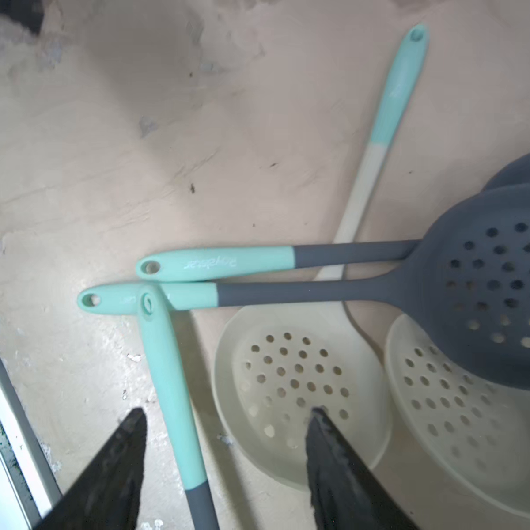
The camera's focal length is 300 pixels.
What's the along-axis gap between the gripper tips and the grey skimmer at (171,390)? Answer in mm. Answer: 67mm
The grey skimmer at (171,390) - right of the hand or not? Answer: no
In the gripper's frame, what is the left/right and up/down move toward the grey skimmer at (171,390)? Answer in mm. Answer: left: 35mm and down: 58mm
